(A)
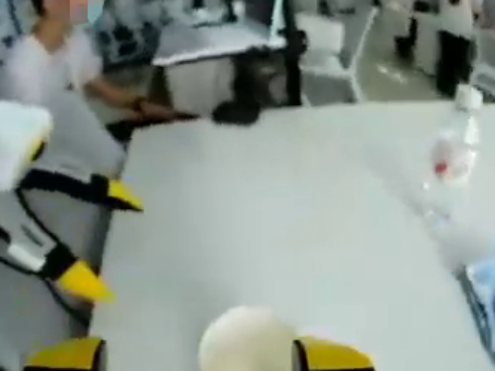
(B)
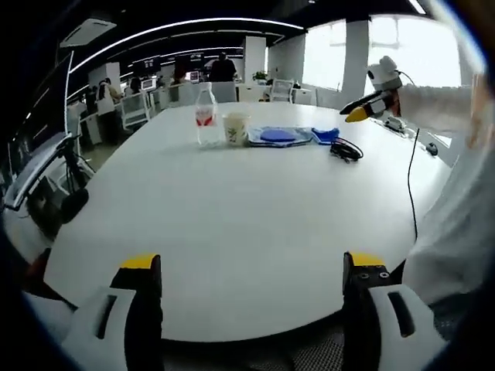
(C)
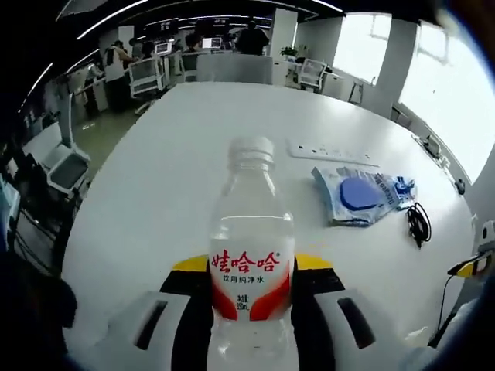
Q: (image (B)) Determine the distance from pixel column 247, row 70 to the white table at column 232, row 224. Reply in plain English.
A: Approximately 221.1 inches.
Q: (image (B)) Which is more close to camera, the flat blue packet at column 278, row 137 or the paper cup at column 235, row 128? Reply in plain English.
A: Looks like the paper cup.
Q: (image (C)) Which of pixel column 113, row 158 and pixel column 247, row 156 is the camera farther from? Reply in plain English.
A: Farther: pixel column 113, row 158
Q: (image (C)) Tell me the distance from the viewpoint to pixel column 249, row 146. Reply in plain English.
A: Depth: 3.9 inches.
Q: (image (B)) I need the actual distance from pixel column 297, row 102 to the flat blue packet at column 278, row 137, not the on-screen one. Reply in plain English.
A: Around 125.2 inches, point to point.
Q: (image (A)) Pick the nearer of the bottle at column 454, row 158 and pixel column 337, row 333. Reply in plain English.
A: It looks like pixel column 337, row 333 is nearer.
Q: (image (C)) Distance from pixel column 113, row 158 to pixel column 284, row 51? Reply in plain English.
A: Looks like 141.2 inches.
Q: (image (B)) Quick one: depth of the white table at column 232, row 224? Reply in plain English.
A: The depth is 9.0 inches.
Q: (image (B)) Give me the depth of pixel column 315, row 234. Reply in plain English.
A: About 8.5 inches.
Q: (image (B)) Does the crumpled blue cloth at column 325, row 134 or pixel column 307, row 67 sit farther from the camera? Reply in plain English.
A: Pixel column 307, row 67 sits farther back.
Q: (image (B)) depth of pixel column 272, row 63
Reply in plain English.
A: The depth is 183.9 inches.
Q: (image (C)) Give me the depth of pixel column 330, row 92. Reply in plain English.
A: Close to 102.5 inches.
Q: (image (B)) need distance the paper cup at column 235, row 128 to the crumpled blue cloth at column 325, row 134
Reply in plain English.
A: Approximately 12.4 inches.
